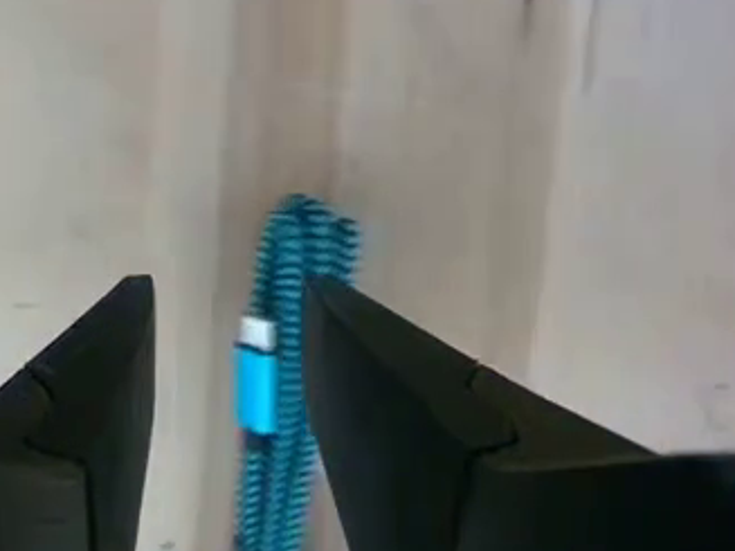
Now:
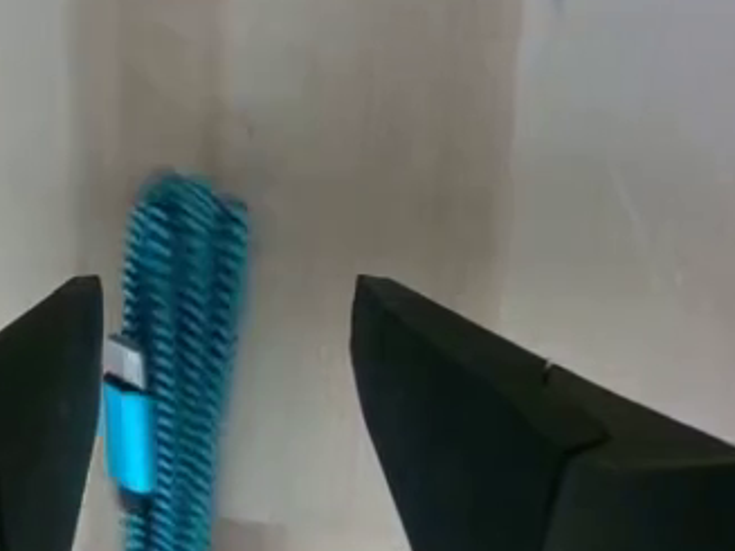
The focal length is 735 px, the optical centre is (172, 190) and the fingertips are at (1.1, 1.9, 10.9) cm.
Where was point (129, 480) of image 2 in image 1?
[254, 423]
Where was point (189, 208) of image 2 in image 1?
[311, 219]
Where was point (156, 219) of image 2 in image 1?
[289, 224]
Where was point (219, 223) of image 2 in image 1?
[333, 231]
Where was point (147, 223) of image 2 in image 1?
[276, 231]
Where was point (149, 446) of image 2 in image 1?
[273, 397]
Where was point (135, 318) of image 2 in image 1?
[266, 298]
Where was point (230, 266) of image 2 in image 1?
[341, 263]
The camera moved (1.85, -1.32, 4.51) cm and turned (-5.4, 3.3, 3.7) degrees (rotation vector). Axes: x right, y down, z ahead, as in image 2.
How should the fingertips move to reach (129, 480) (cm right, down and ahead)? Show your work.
In image 1: (254, 423)
Lens distortion: small
With the camera's turn undone = (254, 423) rotated by (5.4, -3.3, -3.7) degrees = (222, 344)
Shift in y = 344 - 480 = -136 px
Pixels from centre = 344 - 190 = 154 px
Depth = (focal length * move down - pixels from centre * move ahead) / shift = (735 * (-1.32) - 154 * 4.51) / (-136) = (-970.2 - 694.54) / (-136) = -1664.74 / (-136) = 12.2 cm
Right of the camera = (x - centre x) * depth / focal length = (129 - 172) * 12.2 / 735 = -0.7 cm
Down from the camera = (y - centre y) * depth / focal length = (480 - 190) * 12.2 / 735 = 4.8 cm
From the fingertips = (right, down, depth) - fingertips = (-0.7, 4.8, 12.2) - (1.1, 1.9, 10.9) = (-1.8, 2.9, 1.3) cm
Is that point where the fingertips would close? no
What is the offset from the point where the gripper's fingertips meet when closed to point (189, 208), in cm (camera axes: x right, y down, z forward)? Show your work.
In image 1: (311, 219)
Lens distortion: small
With the camera's turn undone = (311, 219) rotated by (5.4, -3.3, -3.7) degrees = (267, 142)
Shift in x = 267 - 189 = 78 px
Pixels from centre = 267 - 172 = 95 px
Depth = (focal length * move right - pixels from centre * move ahead) / shift = (735 * 1.85 - 95 * 4.51) / 78 = (1359.75 - 428.45) / 78 = 931.3 / 78 = 11.9 cm
Right of the camera = (x - centre x) * depth / focal length = (189 - 172) * 11.9 / 735 = 0.3 cm
Down from the camera = (y - centre y) * depth / focal length = (208 - 190) * 11.9 / 735 = 0.3 cm
From the fingertips = (right, down, depth) - fingertips = (0.3, 0.3, 11.9) - (1.1, 1.9, 10.9) = (-0.8, -1.6, 1.0) cm
Is that point where the fingertips would close? maybe
